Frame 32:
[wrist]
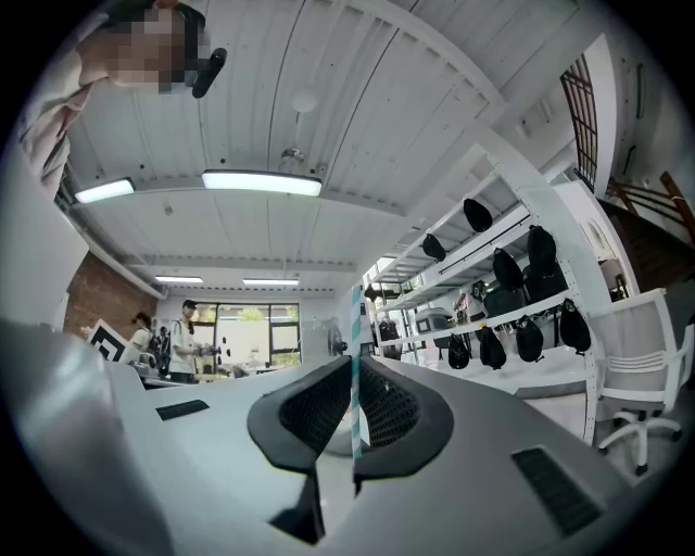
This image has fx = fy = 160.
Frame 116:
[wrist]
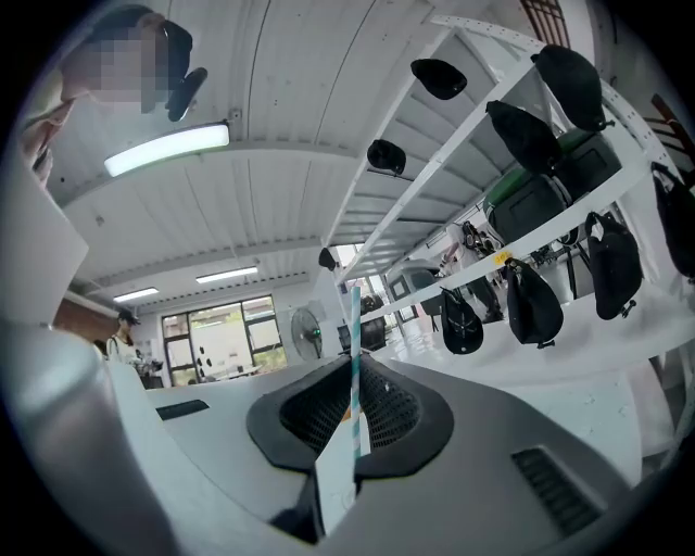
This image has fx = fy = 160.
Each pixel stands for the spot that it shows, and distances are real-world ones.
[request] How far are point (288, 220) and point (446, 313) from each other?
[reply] approximately 2.66 m
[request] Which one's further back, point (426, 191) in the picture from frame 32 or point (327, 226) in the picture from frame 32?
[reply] point (327, 226) in the picture from frame 32
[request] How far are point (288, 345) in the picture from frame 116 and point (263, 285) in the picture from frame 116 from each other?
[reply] approximately 1.82 m
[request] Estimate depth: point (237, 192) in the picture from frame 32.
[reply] approximately 1.70 m
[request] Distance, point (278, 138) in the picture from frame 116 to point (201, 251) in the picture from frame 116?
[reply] approximately 2.34 m
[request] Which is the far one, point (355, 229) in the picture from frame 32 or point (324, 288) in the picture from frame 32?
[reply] point (324, 288) in the picture from frame 32
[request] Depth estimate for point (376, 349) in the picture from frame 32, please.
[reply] approximately 5.05 m
